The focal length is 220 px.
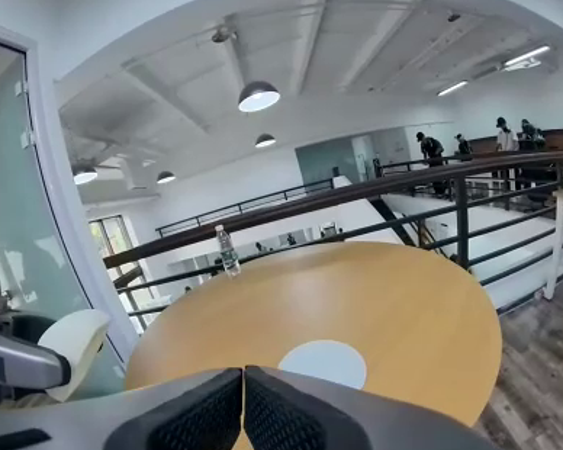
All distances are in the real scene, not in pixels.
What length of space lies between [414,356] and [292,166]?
6.825 meters

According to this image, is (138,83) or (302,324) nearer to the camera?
(302,324)

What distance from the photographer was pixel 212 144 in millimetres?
6270

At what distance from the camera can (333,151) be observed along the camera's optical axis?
276.52 inches

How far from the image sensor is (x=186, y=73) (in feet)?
11.753

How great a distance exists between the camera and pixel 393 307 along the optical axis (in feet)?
1.516

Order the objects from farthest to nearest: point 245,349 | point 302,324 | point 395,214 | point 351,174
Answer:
point 351,174, point 395,214, point 302,324, point 245,349

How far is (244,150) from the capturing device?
256.08 inches

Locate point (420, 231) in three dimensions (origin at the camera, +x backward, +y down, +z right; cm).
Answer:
(-512.0, 8.4, 342.7)

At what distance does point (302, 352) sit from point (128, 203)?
6.430 metres

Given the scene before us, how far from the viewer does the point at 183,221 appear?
20.652 ft

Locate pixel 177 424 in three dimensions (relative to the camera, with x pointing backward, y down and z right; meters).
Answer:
(-0.047, 0.063, -0.031)

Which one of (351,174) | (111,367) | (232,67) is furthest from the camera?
(351,174)

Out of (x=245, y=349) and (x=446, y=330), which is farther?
(x=245, y=349)

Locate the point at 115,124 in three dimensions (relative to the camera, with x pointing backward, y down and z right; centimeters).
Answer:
(-373.5, -228.3, -340.0)

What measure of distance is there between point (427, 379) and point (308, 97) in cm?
734.7

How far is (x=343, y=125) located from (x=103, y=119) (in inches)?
252.18

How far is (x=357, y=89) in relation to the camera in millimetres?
6345

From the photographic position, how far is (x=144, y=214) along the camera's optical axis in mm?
6029

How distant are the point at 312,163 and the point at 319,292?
677.0 cm

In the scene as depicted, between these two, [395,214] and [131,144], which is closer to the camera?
[131,144]

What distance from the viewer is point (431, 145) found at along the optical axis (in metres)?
5.296

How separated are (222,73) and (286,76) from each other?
5.916 ft
